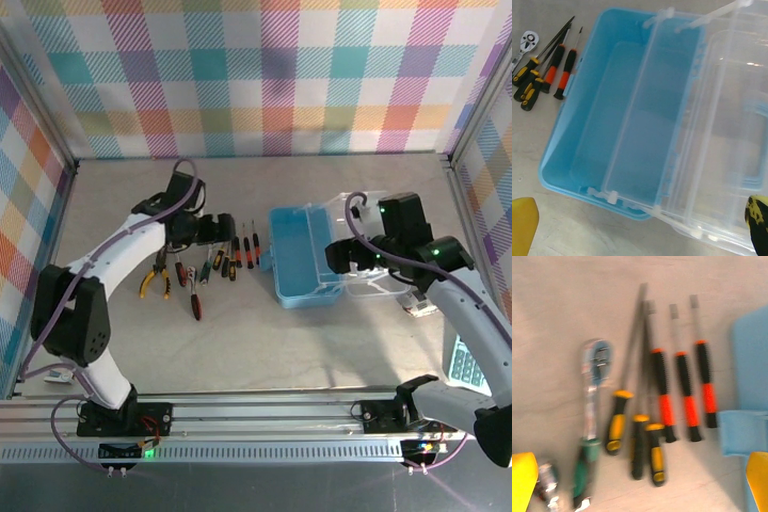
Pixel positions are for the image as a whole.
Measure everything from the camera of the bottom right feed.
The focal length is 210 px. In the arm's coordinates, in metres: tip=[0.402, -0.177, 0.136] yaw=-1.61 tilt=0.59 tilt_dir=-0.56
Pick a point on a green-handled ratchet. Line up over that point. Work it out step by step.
Green-handled ratchet: pixel (592, 411)
Going straight down, the gripper lands at: (604, 428)
Gap right in the picture ≈ -0.011 m
Gap up in the picture ≈ 0.017 m
Picture right, in the arm's axes = (cos(yaw), sin(yaw)) = (cos(-1.61), sin(-1.61)) = (-0.039, -0.999)
Picture up, in the arm's axes = (-sin(yaw), cos(yaw)) = (0.999, -0.039)
Move = gap right × picture right + gap up × picture up = -0.011 × (-0.039, -0.999) + 0.017 × (0.999, -0.039) = (0.017, 0.010) m
Target = tip + move = (0.402, -0.177) + (0.017, 0.010) = (0.419, -0.167) m
Distance to move = √(0.017² + 0.010²) = 0.01972 m
Lined up before the move (within 0.02 m)? 0.01972 < 0.02, so yes
